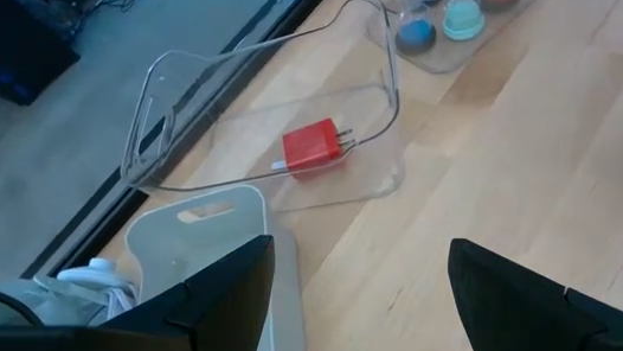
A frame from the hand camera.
The red block near x=312, y=148 and the spot at pixel x=495, y=191 sit about 6.9 inches from each other.
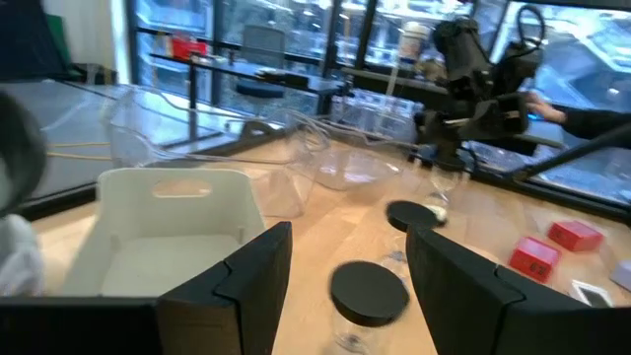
The black-topped timer near x=368, y=292 and the spot at pixel x=35, y=68 sit about 214.0 inches from each other.
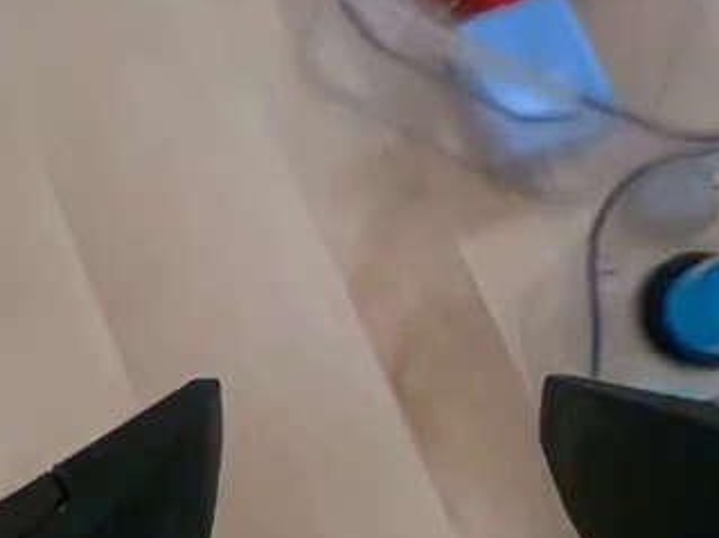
The pale-blue rectangle near x=528, y=50 and the spot at pixel x=713, y=361 sit about 5.3 inches from each other.
